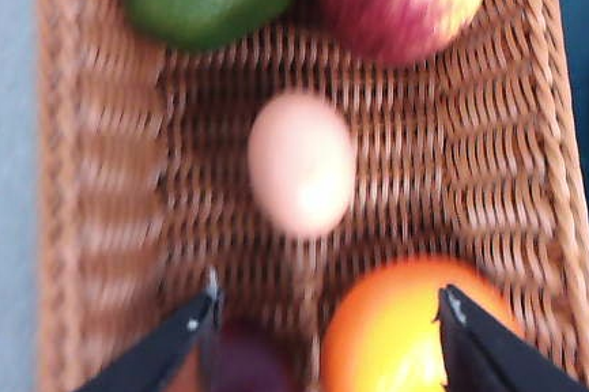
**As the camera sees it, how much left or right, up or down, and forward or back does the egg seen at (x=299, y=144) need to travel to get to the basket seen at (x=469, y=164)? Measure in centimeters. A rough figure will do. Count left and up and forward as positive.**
(-7, -1, +3)

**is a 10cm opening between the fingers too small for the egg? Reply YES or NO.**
NO

